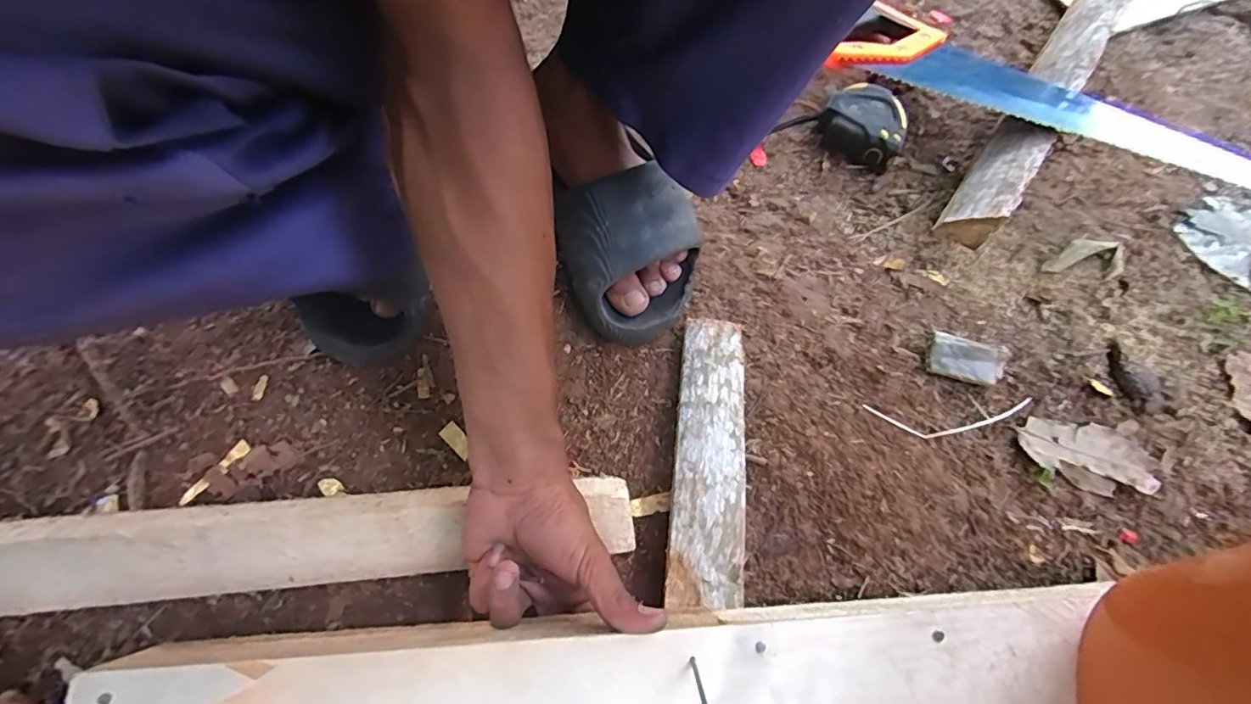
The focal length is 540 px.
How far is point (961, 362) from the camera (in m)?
0.434
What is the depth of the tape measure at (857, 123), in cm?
52.2
